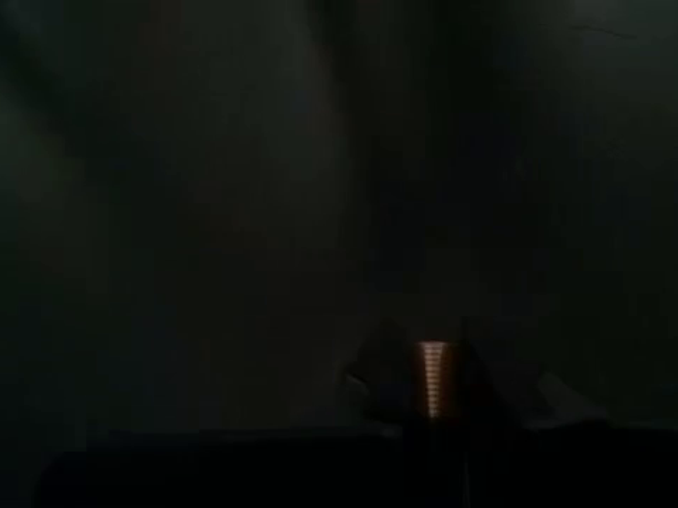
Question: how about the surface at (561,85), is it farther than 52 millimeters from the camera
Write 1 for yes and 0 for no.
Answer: 1

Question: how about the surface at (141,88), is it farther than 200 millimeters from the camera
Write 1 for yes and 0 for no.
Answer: 0

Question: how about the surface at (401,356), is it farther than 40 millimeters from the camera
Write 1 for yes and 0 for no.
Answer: 1

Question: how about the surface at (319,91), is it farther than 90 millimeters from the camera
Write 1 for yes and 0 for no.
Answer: 1

